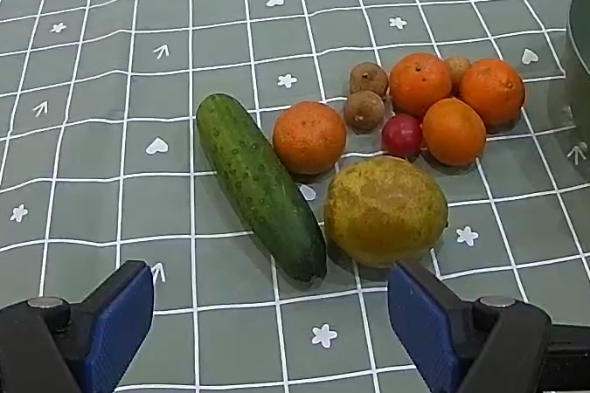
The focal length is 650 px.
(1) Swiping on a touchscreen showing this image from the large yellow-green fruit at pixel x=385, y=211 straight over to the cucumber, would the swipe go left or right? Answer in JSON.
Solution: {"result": "left"}
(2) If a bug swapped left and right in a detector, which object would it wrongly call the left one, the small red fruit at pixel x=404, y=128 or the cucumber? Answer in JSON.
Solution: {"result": "the small red fruit"}
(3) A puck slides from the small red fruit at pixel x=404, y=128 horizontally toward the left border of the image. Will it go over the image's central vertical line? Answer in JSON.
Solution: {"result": "yes"}
